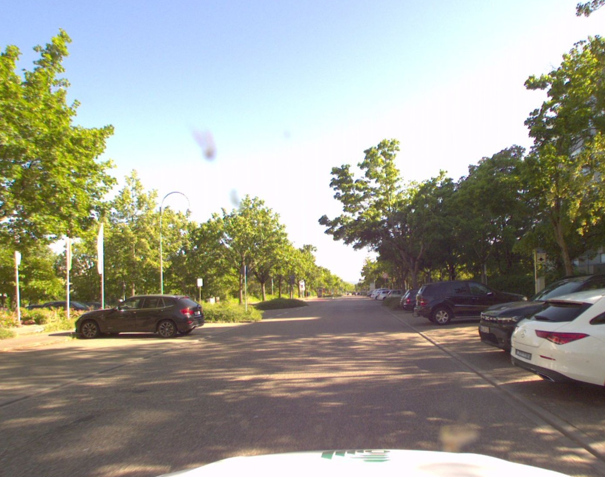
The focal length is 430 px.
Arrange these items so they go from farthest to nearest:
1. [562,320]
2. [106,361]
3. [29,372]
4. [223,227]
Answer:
1. [223,227]
2. [106,361]
3. [29,372]
4. [562,320]

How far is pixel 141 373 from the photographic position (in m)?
8.53

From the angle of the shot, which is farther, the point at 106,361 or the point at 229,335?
the point at 229,335

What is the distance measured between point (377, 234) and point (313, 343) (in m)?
21.6

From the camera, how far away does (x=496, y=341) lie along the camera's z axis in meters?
7.93

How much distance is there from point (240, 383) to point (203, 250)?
130ft

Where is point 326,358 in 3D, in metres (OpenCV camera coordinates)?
(0.54, 2.65, 9.32)

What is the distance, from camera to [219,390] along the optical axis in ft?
21.7

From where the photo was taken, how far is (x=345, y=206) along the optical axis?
3203cm

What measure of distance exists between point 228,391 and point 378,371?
2.71 metres

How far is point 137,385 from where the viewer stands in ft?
24.6

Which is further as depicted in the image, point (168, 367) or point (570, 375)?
point (168, 367)

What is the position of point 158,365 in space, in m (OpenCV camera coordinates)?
(-3.14, 2.77, 9.52)

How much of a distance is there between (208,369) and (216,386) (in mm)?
1764

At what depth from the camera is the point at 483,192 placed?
16924mm

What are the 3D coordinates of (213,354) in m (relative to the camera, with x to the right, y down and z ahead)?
(-2.18, 2.88, 10.67)

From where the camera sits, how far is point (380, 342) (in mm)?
11779

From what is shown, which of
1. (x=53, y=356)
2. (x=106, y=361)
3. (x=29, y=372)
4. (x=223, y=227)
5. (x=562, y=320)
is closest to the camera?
(x=562, y=320)

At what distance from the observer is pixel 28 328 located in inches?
735

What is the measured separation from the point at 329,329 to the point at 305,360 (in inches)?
284

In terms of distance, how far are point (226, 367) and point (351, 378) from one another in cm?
285

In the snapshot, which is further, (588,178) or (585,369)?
(588,178)

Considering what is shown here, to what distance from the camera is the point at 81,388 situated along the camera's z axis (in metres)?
7.46
